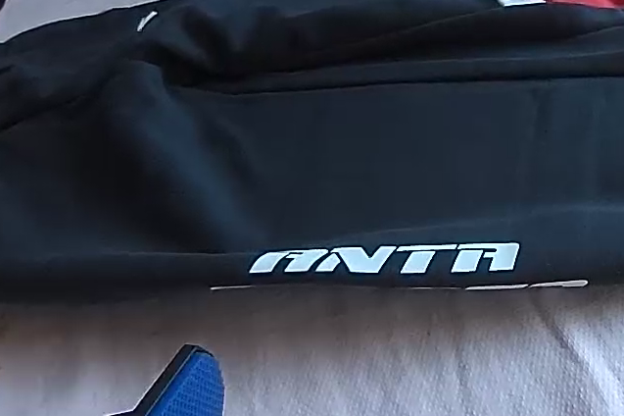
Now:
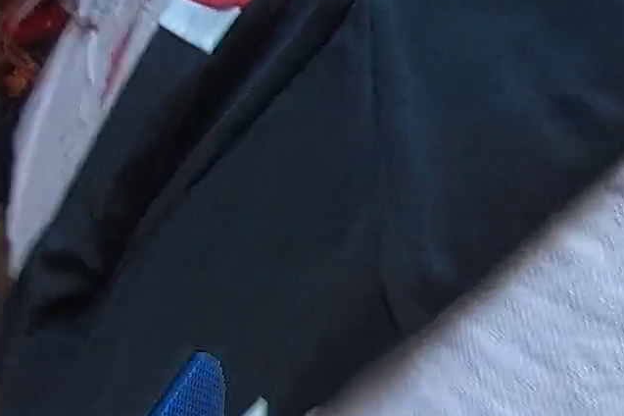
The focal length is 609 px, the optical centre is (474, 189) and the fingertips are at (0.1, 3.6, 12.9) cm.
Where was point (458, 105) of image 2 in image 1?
out of view
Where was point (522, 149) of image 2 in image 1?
out of view
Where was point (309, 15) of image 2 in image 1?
[620, 51]
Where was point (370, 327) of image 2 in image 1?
out of view
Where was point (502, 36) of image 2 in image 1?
out of view
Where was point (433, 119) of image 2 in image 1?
out of view
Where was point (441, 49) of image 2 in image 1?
out of view
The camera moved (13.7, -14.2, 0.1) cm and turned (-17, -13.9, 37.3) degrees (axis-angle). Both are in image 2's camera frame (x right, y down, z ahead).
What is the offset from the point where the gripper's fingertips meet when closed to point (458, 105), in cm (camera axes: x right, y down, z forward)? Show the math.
Match in image 1: out of view, so can't triangulate
Estimated depth ≈ 19.4 cm
Right of the camera = (x − centre x) × depth / focal length = (458 − 474) × 19.4 / 609 = -0.5 cm
Down from the camera = (y − centre y) × depth / focal length = (105 − 189) × 19.4 / 609 = -2.7 cm
From the fingertips = (right, down, depth) − fingertips = (-0.5, -2.7, 19.4) − (0.1, 3.6, 12.9) = (-0.6, -6.3, 6.5) cm
Between the fingers? no
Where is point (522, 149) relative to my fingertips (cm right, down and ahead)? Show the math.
Match in image 1: out of view, so can't triangulate
Estimated depth ≈ 17.6 cm
Right of the camera = (x − centre x) × depth / focal length = (522 − 474) × 17.6 / 609 = 1.4 cm
Down from the camera = (y − centre y) × depth / focal length = (149 − 189) × 17.6 / 609 = -1.2 cm
From the fingertips = (right, down, depth) − fingertips = (1.4, -1.2, 17.6) − (0.1, 3.6, 12.9) = (1.3, -4.8, 4.7) cm
Between the fingers? no
